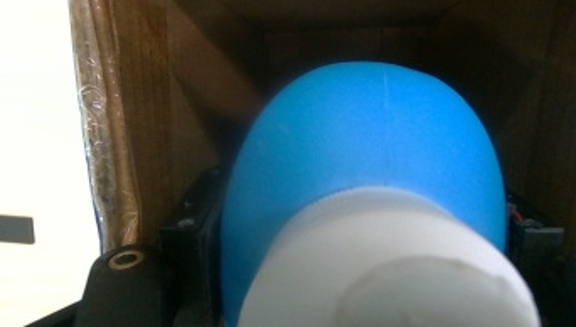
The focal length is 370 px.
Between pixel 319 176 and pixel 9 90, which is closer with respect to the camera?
pixel 319 176

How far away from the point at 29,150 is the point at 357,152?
0.282 m

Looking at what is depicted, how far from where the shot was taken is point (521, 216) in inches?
3.06

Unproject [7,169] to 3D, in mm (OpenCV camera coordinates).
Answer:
(-205, 4, 276)

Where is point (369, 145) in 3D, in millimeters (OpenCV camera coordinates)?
(16, -4, 73)

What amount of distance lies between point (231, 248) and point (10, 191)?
0.277 m

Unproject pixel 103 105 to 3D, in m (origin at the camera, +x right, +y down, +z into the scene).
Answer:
(-0.036, -0.011, 0.073)

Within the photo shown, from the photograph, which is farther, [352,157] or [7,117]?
[7,117]

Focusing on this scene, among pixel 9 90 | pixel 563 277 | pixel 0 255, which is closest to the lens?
pixel 563 277

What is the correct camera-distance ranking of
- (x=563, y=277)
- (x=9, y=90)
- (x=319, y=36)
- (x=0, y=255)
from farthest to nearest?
1. (x=0, y=255)
2. (x=9, y=90)
3. (x=319, y=36)
4. (x=563, y=277)

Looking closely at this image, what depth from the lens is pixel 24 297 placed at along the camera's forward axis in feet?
0.960

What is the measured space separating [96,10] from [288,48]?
16.8 centimetres

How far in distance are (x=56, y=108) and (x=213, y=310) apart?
9.66 inches

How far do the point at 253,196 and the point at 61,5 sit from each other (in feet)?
0.817

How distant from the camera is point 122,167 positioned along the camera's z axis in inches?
2.95

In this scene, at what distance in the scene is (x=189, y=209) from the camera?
8.1cm

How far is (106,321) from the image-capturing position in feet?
0.189

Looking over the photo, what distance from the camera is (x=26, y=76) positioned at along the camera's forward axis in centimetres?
26.1

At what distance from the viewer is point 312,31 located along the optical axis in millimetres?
223

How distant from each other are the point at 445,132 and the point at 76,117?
0.259 metres

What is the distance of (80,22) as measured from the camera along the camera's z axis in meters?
0.070

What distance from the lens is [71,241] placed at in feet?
0.913

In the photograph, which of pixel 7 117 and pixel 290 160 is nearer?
pixel 290 160
